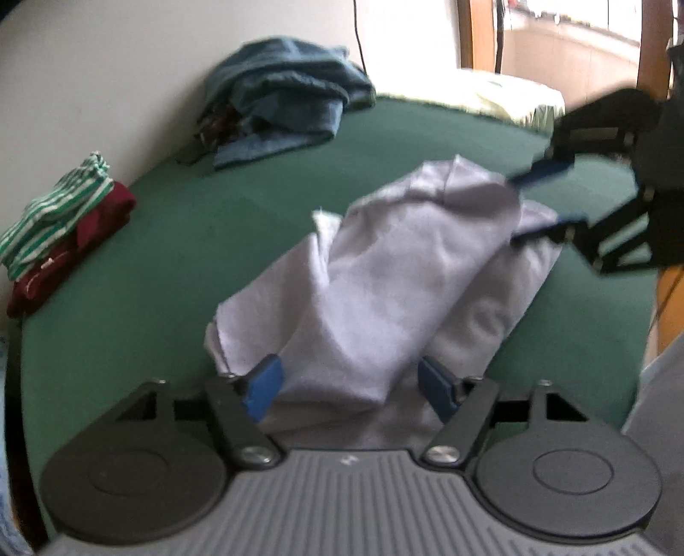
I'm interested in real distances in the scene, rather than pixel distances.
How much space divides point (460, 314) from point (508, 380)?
0.05 metres

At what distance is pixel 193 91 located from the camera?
1.729 ft

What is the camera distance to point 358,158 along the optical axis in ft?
1.26

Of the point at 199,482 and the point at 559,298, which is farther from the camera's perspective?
the point at 559,298

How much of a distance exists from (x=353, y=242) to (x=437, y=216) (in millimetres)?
62

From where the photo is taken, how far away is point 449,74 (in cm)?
105.8

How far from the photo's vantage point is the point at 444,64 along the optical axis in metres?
1.06

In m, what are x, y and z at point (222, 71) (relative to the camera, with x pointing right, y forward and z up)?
(-0.265, 0.509, 0.441)

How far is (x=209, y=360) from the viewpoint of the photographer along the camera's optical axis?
0.22 m

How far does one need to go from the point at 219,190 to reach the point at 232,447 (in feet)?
1.32

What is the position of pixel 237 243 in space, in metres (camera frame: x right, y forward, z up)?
(-0.116, 0.308, 0.042)

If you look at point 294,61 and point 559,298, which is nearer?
point 559,298

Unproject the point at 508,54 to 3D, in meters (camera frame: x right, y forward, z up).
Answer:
(1.198, 1.728, 1.753)

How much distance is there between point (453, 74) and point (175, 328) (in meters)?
1.34

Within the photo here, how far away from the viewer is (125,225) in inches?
15.71

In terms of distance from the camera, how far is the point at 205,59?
504 millimetres

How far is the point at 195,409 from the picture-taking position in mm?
78

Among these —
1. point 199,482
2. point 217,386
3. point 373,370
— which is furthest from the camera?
point 373,370

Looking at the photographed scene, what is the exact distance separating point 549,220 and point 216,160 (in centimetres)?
46.5

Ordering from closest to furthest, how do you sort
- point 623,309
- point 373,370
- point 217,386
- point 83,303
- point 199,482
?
point 199,482, point 217,386, point 373,370, point 623,309, point 83,303

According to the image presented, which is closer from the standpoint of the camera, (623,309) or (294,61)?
(623,309)

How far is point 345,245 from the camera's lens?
201 mm

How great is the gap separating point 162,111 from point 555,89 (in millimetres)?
2599
